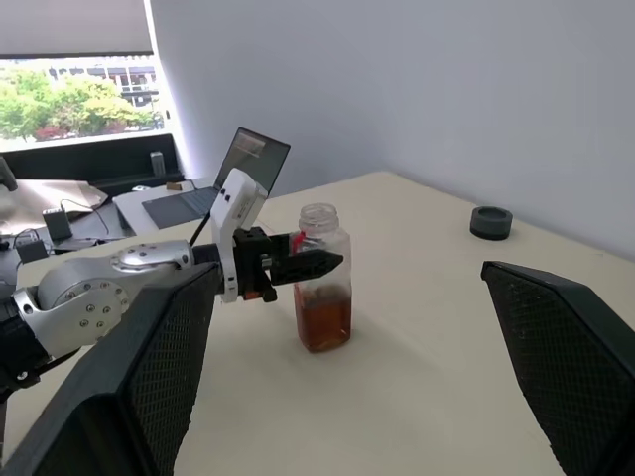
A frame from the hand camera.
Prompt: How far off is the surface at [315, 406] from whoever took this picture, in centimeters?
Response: 35.5 centimeters

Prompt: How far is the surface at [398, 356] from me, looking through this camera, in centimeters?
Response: 40.7 centimeters

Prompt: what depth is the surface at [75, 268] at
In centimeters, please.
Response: 28.6 centimeters

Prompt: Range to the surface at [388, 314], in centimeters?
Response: 46.4 centimeters

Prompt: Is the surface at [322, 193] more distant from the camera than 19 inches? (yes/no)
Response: Yes

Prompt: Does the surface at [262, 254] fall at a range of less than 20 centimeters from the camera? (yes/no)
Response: No

